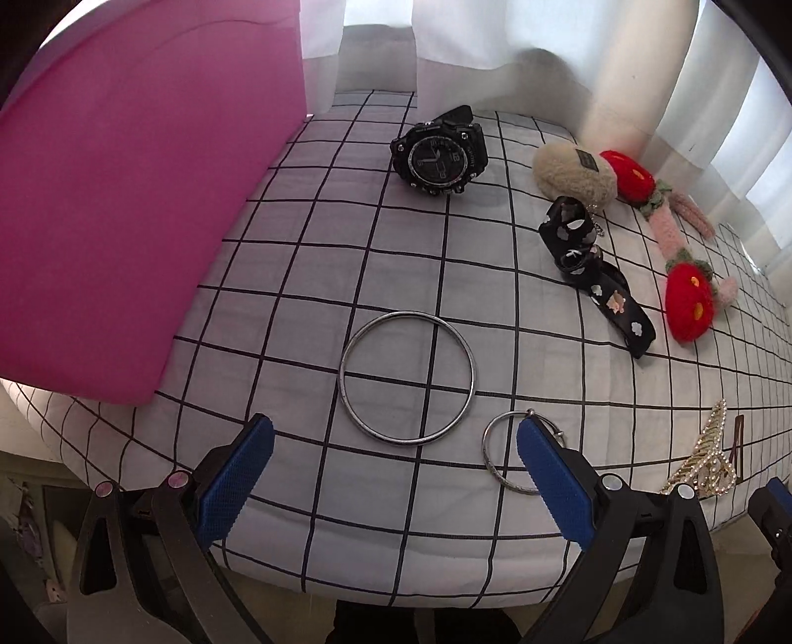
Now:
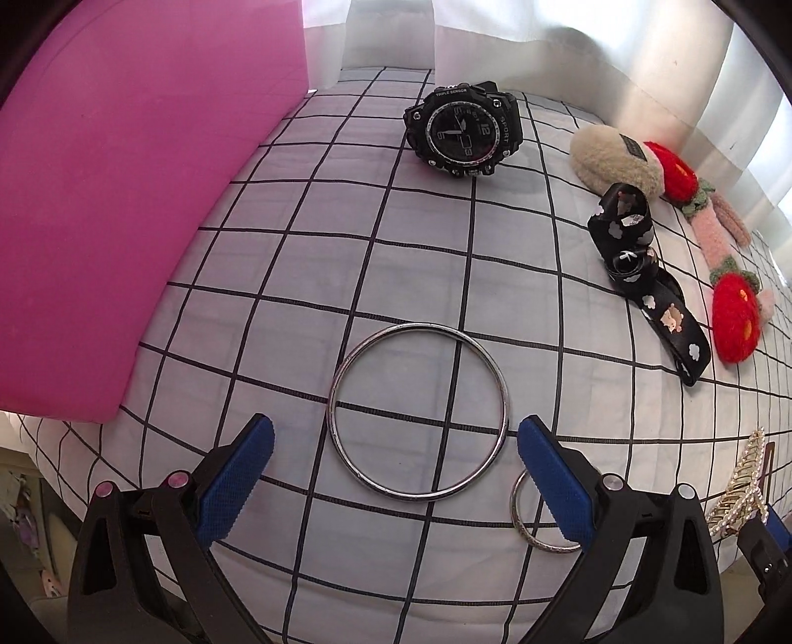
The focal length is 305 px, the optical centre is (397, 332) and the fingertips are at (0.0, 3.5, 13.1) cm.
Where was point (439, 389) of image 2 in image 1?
[422, 360]
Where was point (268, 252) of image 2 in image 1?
[284, 260]
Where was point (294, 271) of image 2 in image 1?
[306, 274]
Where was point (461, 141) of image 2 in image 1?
[436, 167]
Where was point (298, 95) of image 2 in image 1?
[298, 120]
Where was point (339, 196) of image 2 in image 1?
[339, 214]
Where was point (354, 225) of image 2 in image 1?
[352, 237]
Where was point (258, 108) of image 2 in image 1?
[266, 136]
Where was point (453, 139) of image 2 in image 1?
[430, 165]
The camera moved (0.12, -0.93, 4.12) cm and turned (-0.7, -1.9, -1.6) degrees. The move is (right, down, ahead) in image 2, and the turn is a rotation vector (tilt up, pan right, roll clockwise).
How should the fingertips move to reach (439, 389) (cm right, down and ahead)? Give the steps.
In image 1: (422, 360)
Lens distortion: small
With the camera's turn undone = (422, 360) rotated by (0.7, 1.9, 1.6) degrees = (431, 357)
Shift in y = 357 − 389 = -32 px
Pixels from centre = 357 − 332 = 25 px
Depth = (focal length × move down − pixels from centre × move ahead) ÷ shift = (305 × (-0.93) − 25 × 4.12) ÷ (-32) = (-283.65 − 103) ÷ (-32) = -386.65 ÷ (-32) = 12.1 cm
Right of the camera = (x − centre x) × depth ÷ focal length = (439 − 397) × 12.1 ÷ 305 = 1.7 cm
Down from the camera = (y − centre y) × depth ÷ focal length = (389 − 332) × 12.1 ÷ 305 = 2.3 cm
From the fingertips = (right, down, depth) − fingertips = (1.7, 2.3, 12.1) − (0.0, 3.5, 13.1) = (1.7, -1.2, -1.0) cm
Between the fingers? maybe
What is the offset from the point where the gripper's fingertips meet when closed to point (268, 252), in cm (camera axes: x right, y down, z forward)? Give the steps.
In image 1: (284, 260)
Lens distortion: too large to triangulate
Depth ≈ 14.2 cm
Right of the camera ≈ -6.6 cm
Down from the camera ≈ -4.1 cm
From the fingertips = (right, down, depth) − fingertips = (-6.6, -4.1, 14.2) − (0.0, 3.5, 13.1) = (-6.6, -7.6, 1.1) cm
Between the fingers? no
